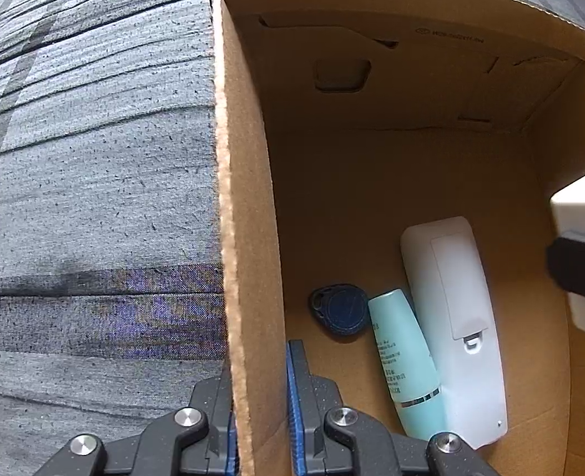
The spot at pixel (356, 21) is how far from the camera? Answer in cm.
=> 12.9 cm or so.
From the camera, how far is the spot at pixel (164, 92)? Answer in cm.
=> The depth is 21.8 cm.
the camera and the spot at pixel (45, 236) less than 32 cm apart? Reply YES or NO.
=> YES.
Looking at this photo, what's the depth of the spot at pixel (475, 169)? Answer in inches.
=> I'd say 8.1 in.
